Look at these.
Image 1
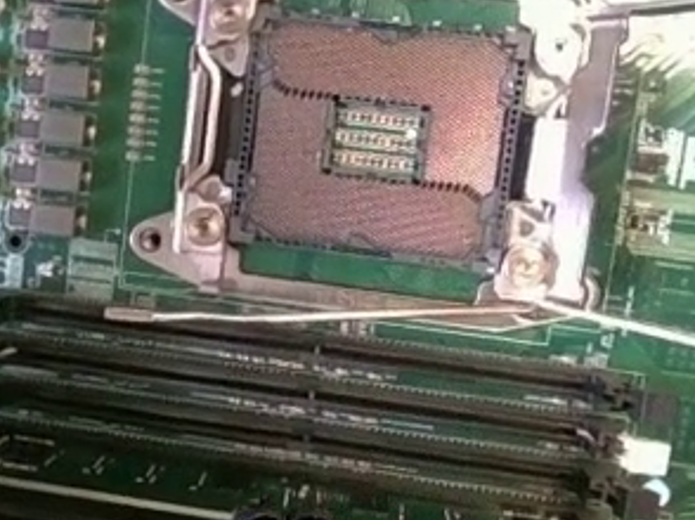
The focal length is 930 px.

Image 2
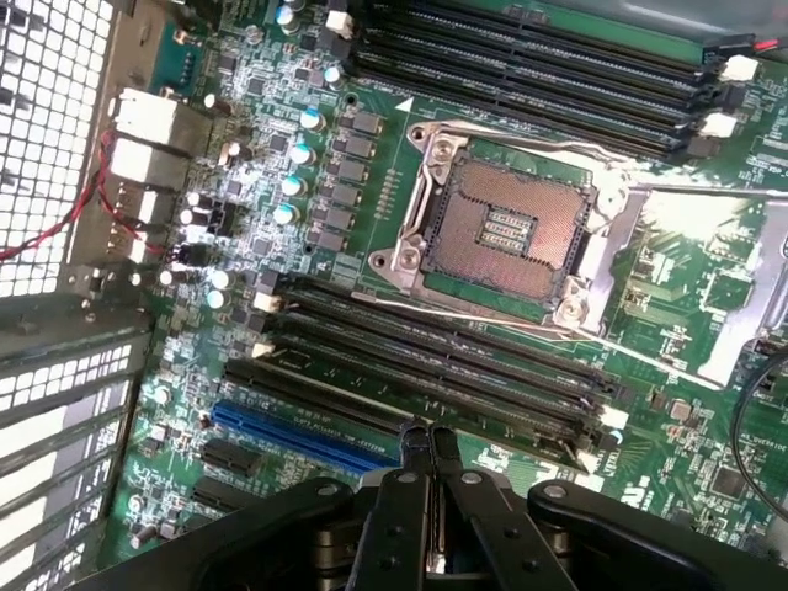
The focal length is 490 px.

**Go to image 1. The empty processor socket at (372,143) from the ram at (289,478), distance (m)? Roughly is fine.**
0.08

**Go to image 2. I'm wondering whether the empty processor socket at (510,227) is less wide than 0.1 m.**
Yes.

